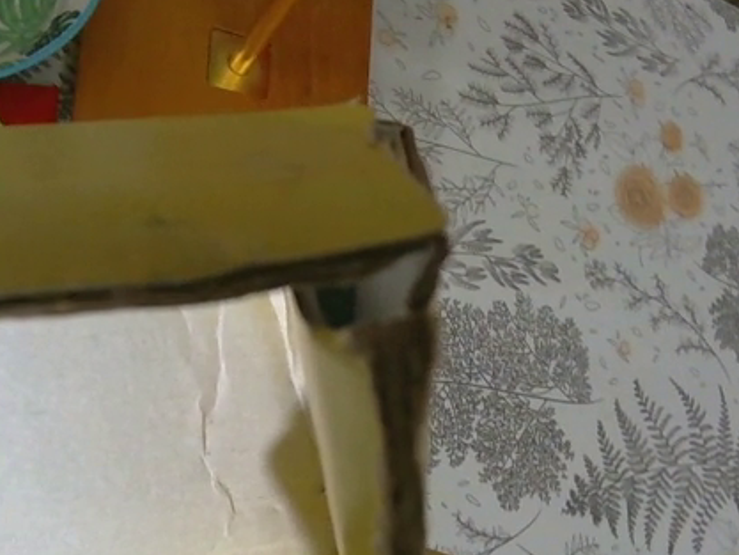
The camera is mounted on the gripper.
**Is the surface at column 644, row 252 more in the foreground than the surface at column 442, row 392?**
No

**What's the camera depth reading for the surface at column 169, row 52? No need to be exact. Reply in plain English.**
Roughly 279 millimetres.

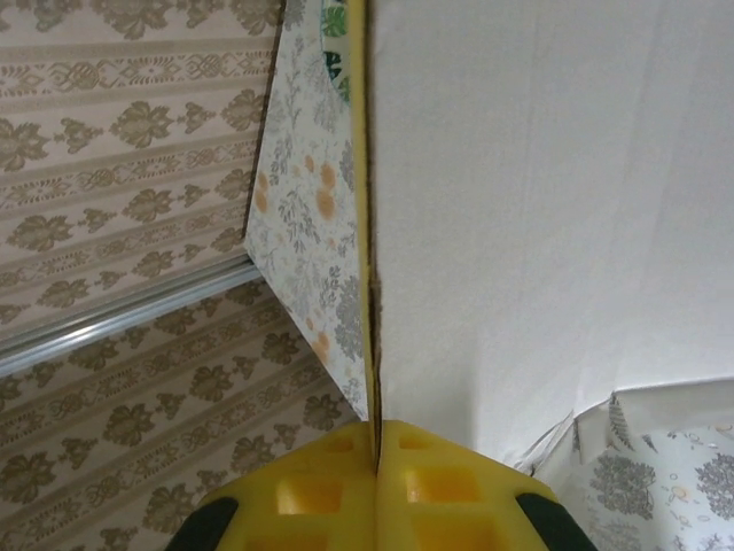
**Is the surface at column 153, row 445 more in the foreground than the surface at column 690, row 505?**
No

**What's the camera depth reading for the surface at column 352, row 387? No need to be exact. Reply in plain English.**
Roughly 705 millimetres.

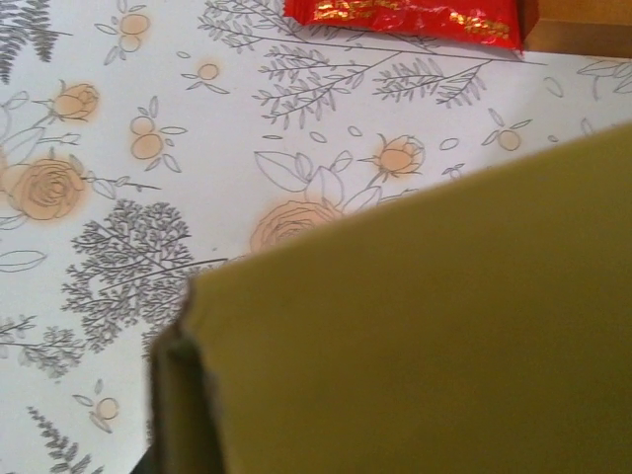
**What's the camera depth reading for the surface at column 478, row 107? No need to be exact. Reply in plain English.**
Roughly 164 millimetres.

